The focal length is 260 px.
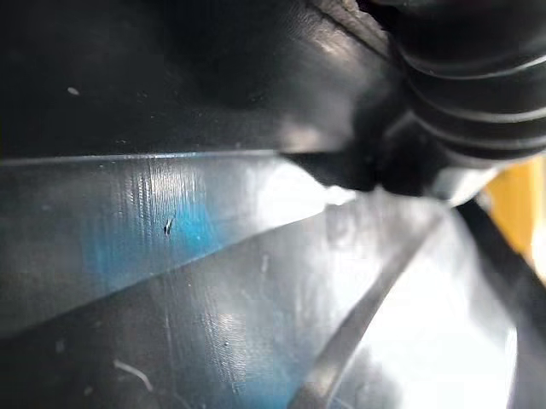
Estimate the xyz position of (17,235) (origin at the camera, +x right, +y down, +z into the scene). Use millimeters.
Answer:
(-68, 6, 66)

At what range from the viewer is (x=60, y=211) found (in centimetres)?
7.4

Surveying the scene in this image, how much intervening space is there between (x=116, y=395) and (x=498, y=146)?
161mm

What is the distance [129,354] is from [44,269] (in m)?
0.033

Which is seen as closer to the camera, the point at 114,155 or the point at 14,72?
the point at 14,72

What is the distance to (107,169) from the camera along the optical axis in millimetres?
82

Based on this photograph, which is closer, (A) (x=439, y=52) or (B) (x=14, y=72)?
(B) (x=14, y=72)

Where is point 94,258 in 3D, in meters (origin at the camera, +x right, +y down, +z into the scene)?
(-0.055, 0.014, 0.076)

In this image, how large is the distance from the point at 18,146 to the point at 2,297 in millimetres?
37

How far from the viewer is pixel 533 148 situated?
0.285 ft

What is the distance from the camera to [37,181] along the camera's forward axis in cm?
7.1

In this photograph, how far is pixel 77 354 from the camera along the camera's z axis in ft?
0.224

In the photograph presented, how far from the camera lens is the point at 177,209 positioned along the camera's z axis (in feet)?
0.308

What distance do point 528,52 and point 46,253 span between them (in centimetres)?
13.5

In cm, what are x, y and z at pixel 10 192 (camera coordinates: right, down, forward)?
(-6.9, -0.5, 6.6)

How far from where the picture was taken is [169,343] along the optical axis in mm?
83

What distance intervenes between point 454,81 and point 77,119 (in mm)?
121

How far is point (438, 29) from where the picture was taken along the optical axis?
72 mm

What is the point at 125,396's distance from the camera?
84mm

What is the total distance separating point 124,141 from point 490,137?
0.132 m
